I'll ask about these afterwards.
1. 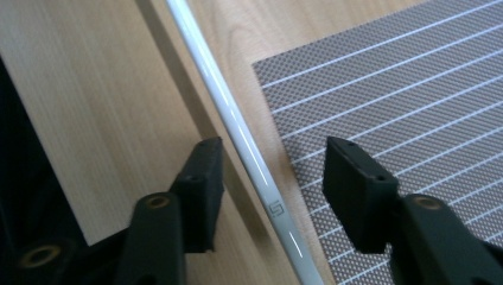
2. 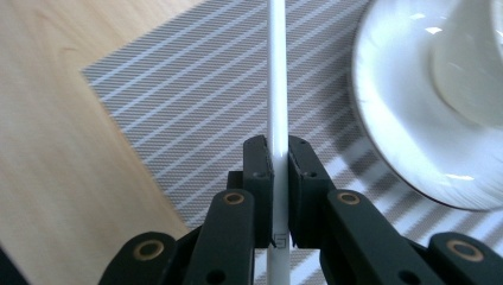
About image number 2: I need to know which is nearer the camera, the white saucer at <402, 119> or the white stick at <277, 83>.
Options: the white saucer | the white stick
the white stick
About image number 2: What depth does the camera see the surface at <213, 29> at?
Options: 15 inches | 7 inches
7 inches
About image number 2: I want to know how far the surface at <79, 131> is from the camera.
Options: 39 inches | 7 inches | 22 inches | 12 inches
7 inches
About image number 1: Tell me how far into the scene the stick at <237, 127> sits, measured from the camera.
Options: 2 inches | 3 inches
3 inches
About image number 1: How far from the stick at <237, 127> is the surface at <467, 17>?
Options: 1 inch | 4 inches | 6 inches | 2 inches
6 inches
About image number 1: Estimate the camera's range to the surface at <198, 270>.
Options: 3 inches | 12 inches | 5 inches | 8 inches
5 inches
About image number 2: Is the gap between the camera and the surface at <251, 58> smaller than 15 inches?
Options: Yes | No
Yes
